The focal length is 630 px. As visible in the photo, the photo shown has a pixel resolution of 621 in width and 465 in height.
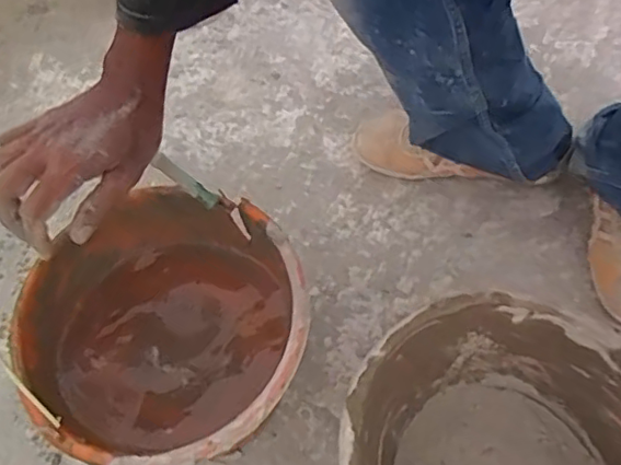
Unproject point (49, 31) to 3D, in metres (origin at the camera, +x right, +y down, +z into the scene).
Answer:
(-0.493, -0.381, 1.112)

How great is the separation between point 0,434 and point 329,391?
1.280 ft

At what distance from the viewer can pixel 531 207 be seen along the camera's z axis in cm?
84.6

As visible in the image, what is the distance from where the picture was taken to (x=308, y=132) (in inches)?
36.70

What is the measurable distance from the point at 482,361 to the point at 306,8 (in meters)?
0.698

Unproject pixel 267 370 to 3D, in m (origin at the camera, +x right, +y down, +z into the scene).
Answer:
(-0.052, 0.152, 0.727)

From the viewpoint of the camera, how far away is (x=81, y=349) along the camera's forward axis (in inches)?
25.15

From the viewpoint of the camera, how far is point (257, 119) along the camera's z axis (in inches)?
37.61

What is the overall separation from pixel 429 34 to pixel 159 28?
260mm

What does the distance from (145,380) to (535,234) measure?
0.512 meters

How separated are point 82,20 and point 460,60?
81.5 cm

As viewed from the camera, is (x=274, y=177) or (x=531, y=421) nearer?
(x=531, y=421)

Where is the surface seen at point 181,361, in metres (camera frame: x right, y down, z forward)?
(-0.126, 0.121, 0.605)

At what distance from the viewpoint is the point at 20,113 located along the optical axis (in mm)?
996

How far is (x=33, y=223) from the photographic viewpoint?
0.459 metres

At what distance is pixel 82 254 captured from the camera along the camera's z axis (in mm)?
673

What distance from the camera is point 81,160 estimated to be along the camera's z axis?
0.457 meters

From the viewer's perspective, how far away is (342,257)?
32.18 inches

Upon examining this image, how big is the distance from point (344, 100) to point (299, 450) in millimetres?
512
